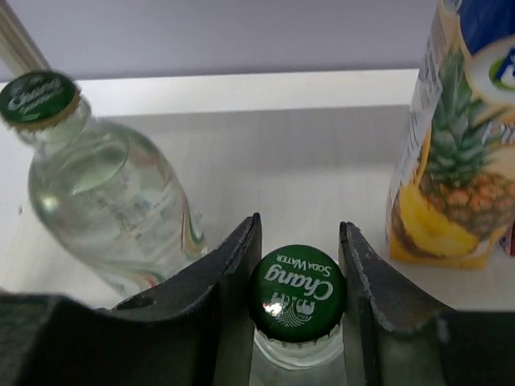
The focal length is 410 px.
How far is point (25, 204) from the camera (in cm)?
38.8
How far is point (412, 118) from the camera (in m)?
0.22
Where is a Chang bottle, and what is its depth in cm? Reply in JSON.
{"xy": [107, 196], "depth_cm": 18.0}
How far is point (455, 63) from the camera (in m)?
0.16
